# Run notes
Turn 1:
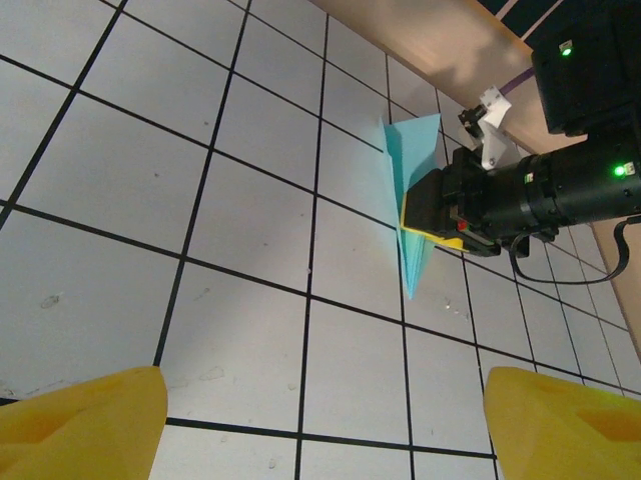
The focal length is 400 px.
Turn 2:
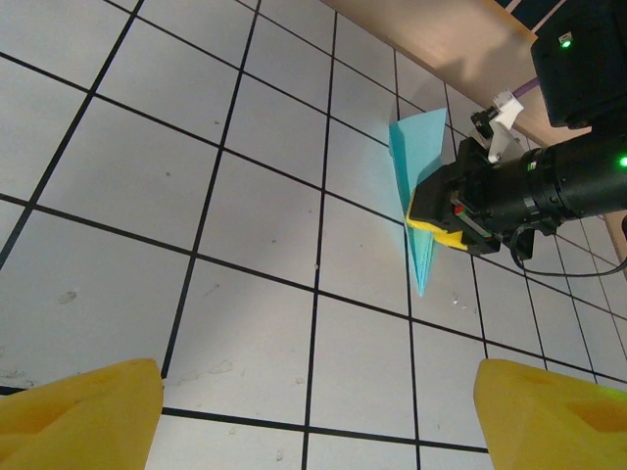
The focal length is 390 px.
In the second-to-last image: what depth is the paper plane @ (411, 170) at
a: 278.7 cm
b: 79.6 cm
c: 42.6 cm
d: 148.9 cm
c: 42.6 cm
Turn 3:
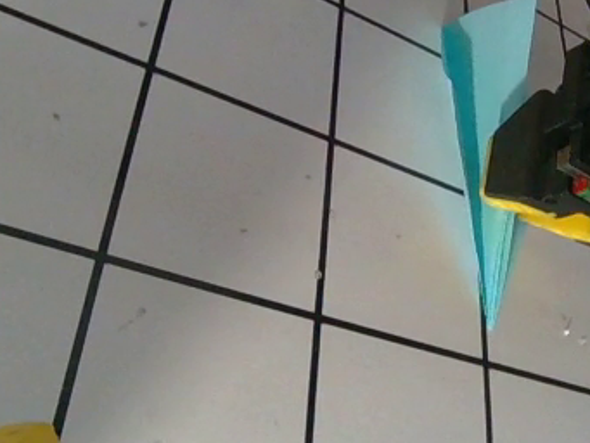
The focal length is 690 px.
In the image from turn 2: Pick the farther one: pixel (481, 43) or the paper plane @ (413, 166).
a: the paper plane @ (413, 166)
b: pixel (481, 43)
b: pixel (481, 43)
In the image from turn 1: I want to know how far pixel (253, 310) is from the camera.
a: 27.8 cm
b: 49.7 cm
a: 27.8 cm
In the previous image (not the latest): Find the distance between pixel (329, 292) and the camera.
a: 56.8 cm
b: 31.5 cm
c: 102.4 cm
b: 31.5 cm
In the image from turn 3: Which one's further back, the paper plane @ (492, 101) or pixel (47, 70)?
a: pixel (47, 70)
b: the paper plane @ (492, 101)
b: the paper plane @ (492, 101)
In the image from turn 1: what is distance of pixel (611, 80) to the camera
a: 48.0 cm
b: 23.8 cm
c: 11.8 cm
b: 23.8 cm
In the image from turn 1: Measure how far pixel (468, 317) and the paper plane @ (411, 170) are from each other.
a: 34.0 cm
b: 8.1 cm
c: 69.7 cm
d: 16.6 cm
d: 16.6 cm
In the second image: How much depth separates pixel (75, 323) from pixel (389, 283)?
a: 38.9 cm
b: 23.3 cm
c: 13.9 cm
c: 13.9 cm
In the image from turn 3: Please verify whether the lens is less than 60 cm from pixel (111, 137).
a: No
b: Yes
b: Yes
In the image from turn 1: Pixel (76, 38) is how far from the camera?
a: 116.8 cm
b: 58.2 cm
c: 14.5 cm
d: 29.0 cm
d: 29.0 cm
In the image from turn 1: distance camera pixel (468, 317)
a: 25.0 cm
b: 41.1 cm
b: 41.1 cm
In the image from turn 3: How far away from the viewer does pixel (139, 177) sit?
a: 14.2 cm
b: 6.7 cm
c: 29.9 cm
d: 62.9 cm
c: 29.9 cm
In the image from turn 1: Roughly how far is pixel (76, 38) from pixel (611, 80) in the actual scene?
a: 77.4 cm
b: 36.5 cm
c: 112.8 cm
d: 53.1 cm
b: 36.5 cm
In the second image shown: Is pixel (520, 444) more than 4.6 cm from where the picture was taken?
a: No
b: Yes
b: Yes
